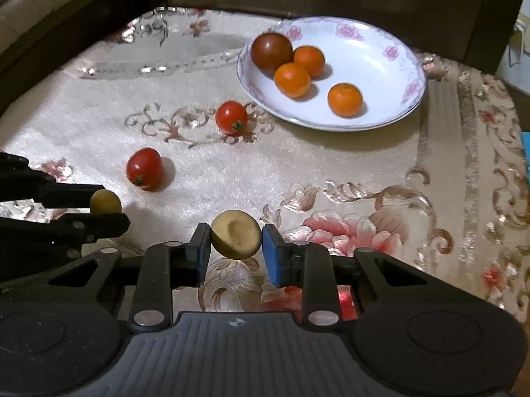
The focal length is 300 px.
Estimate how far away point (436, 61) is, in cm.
28.0
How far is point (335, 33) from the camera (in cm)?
30.9
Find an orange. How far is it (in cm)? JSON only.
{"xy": [345, 97], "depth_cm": 23.5}
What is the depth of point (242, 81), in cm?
25.7
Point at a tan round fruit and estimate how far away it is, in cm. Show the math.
Position in the image: (236, 233)
Endpoints: (236, 209), (236, 259)
Size in the image = 259 - 209 = 50 px
Real size ≈ 2.4 cm
Depth = focal length · real size / size in the image = 300 · 2.4 / 50 = 14.4 cm
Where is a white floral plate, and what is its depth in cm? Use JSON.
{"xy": [367, 58], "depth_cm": 28.9}
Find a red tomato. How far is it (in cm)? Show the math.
Position in the image: (144, 170)
Endpoints: (144, 148), (144, 189)
Size in the image = 189 - 148 = 41 px
Real size ≈ 3.3 cm
Depth = focal length · real size / size in the image = 300 · 3.3 / 41 = 24.1 cm
